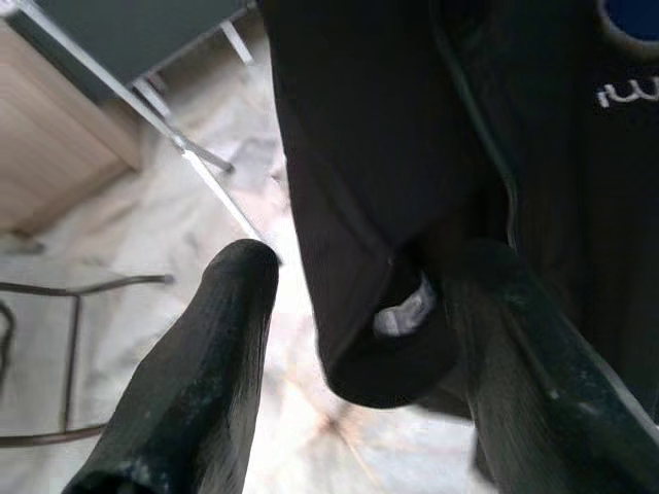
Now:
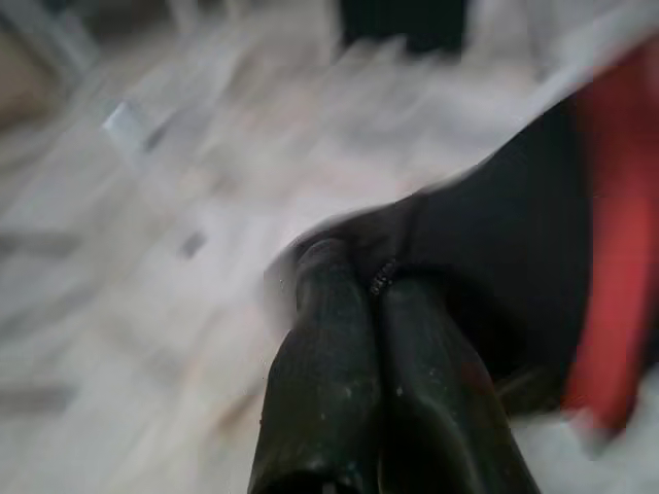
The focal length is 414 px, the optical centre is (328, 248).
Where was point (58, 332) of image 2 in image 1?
hidden
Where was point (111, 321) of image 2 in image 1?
hidden
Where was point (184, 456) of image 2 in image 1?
[295, 463]
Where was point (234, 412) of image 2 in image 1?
[336, 417]
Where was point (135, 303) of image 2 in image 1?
hidden
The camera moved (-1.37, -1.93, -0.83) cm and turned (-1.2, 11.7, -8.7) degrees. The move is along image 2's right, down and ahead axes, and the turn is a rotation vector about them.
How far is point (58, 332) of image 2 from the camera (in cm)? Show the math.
Match in image 1: hidden, so can't triangulate
Depth ≈ 88.6 cm
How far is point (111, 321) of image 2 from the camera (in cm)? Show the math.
Match in image 1: hidden, so can't triangulate
Depth ≈ 88.4 cm
